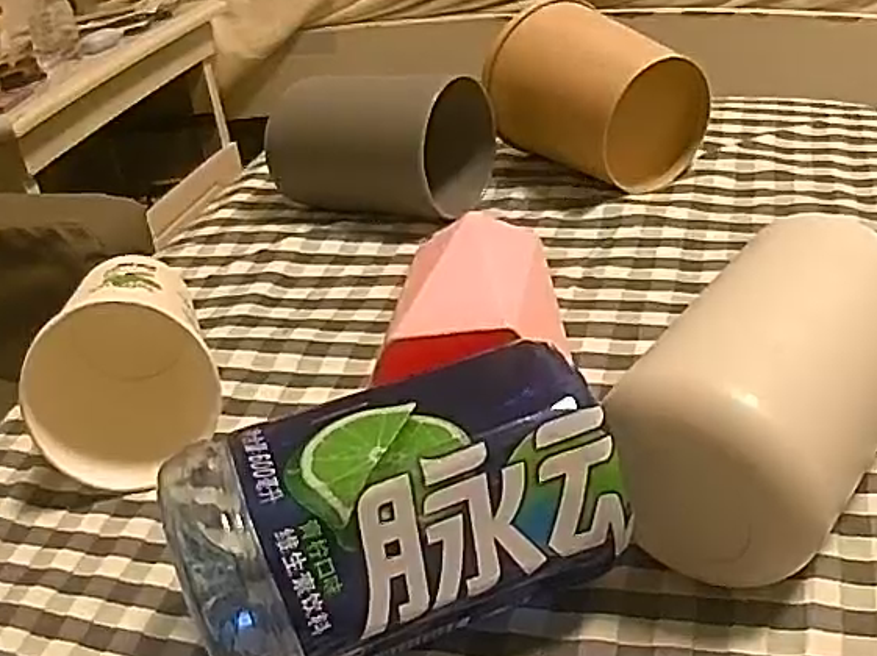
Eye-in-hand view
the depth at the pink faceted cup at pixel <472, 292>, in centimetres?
roughly 28.9 centimetres
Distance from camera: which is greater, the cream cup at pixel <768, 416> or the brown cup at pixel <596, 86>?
the brown cup
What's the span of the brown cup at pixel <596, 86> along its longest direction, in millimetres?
roughly 116 millimetres
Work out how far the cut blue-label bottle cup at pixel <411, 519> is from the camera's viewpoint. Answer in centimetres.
roughly 22.0 centimetres
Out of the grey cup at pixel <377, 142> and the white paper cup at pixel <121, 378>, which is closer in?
the white paper cup
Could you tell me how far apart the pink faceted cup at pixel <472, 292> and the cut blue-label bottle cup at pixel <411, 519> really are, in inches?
roughly 3.7 inches
